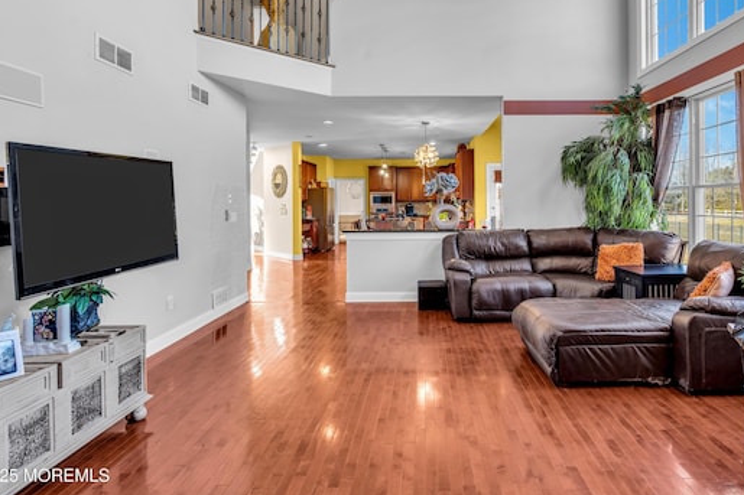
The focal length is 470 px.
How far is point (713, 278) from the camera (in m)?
3.40
